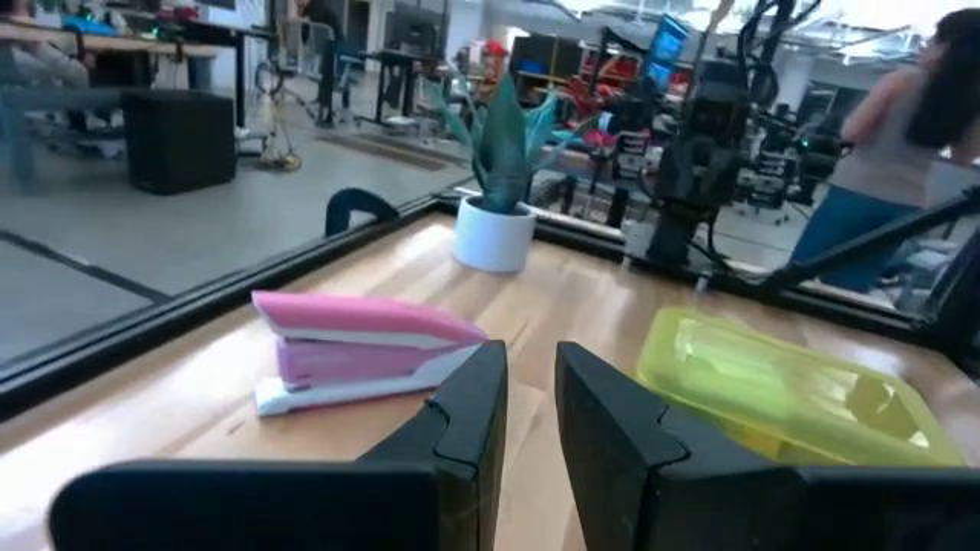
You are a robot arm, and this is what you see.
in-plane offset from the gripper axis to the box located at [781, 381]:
Right: 0.22m; down: 0.15m
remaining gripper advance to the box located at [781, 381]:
0.24m
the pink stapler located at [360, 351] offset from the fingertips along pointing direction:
0.20m
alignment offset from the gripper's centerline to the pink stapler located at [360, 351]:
Left: 0.10m; down: 0.10m
